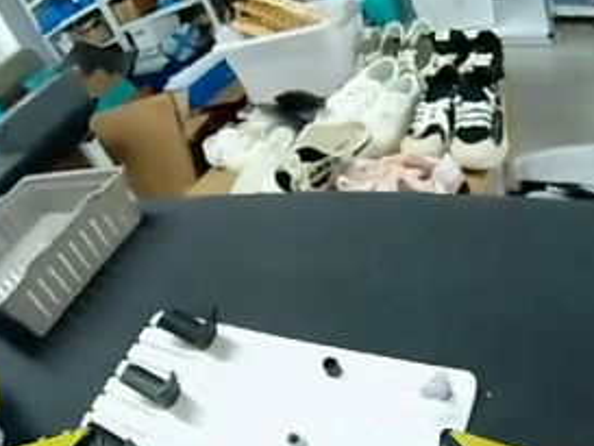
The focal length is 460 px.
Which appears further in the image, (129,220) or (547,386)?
(129,220)

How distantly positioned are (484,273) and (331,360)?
0.142 meters

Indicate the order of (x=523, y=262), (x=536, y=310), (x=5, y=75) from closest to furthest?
(x=536, y=310) < (x=523, y=262) < (x=5, y=75)

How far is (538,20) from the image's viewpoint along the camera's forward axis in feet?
3.962

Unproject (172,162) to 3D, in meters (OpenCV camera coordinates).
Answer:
(-0.468, -0.238, 1.697)

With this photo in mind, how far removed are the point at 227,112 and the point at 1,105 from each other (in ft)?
6.782

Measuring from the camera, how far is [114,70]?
3.733 m

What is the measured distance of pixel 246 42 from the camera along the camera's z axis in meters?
1.233

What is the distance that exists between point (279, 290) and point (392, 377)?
0.147 metres

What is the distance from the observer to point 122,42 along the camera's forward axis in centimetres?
387.4

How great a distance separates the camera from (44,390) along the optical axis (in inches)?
16.06

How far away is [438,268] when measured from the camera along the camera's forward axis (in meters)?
0.364

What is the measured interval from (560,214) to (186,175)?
4.978 feet

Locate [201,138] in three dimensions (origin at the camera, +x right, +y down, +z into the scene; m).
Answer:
(-0.411, -0.373, 1.943)

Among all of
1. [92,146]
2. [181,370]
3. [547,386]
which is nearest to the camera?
[547,386]

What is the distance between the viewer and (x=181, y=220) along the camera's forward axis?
56.4cm

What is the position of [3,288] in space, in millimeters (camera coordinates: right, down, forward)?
(-475, 97, 630)

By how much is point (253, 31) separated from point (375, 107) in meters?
0.604

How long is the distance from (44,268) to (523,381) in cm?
49.4

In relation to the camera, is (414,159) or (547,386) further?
(414,159)

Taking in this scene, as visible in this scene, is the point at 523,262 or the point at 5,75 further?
the point at 5,75

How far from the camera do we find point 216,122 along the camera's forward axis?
6.731 ft

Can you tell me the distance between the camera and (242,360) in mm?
349
